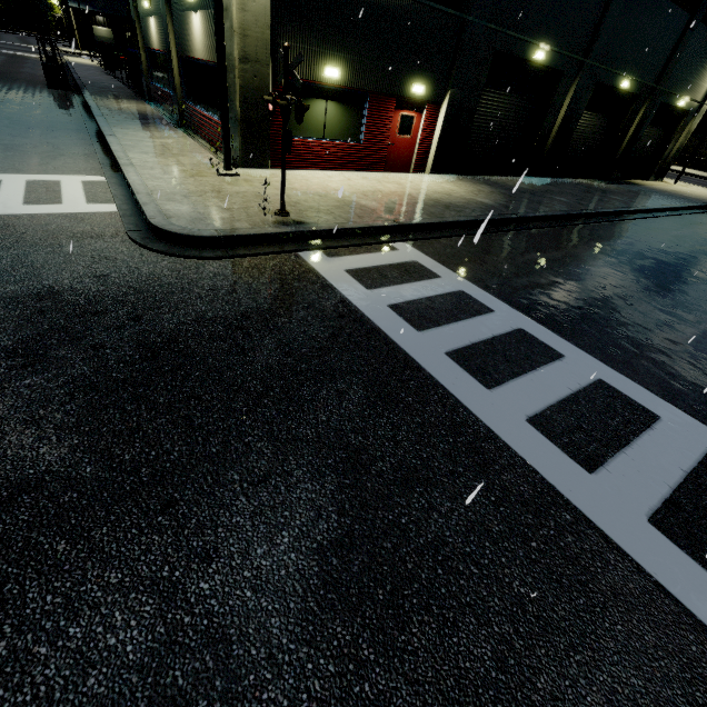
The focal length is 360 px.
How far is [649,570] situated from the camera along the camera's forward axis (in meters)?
3.02

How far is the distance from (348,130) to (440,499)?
13008 mm

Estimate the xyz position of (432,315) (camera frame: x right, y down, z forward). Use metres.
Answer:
(1.34, -0.65, 5.98)

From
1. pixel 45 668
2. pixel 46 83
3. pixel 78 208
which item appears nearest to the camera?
pixel 45 668

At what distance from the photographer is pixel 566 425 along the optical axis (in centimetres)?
431

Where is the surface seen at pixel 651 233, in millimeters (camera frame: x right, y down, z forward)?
(11290, -4522, 13423)

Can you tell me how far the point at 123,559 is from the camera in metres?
2.52

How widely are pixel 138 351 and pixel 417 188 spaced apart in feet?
36.6

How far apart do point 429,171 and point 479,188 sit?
2.27 metres

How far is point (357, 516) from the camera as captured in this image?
3.02 m

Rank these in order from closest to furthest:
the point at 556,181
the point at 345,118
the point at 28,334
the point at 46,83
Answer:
1. the point at 28,334
2. the point at 345,118
3. the point at 556,181
4. the point at 46,83

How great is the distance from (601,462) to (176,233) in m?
7.28

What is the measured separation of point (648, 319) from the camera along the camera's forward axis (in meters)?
7.13

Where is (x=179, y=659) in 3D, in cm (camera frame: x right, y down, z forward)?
(-105, 185, 216)

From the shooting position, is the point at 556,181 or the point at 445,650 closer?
the point at 445,650

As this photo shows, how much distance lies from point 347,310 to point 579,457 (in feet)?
11.9

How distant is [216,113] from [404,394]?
44.2ft

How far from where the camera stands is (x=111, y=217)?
23.8 feet

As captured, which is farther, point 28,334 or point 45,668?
point 28,334

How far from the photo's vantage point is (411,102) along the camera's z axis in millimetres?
13107

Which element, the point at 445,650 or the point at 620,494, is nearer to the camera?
the point at 445,650

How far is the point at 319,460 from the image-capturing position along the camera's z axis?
3.40 metres

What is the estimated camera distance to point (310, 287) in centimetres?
612
